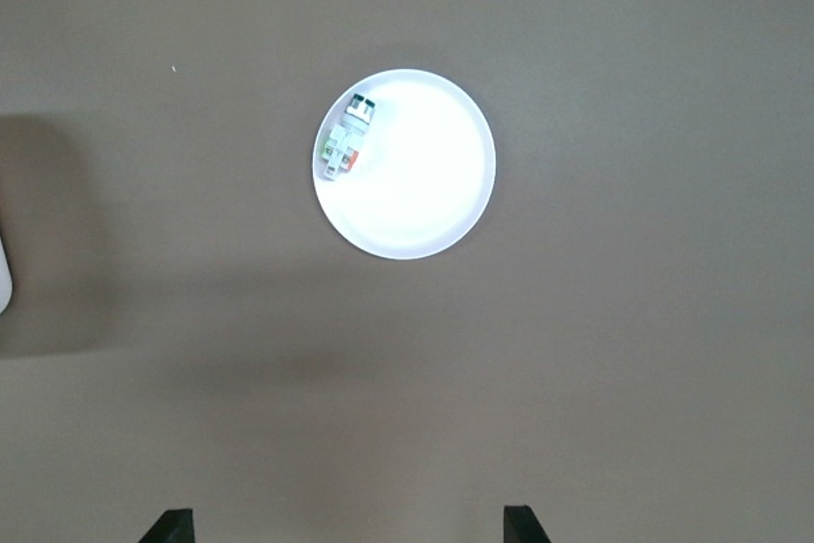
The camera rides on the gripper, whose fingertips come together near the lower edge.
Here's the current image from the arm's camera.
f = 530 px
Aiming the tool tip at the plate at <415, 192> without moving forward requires 47 mm right and 154 mm up.
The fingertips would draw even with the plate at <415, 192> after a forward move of 404 mm.
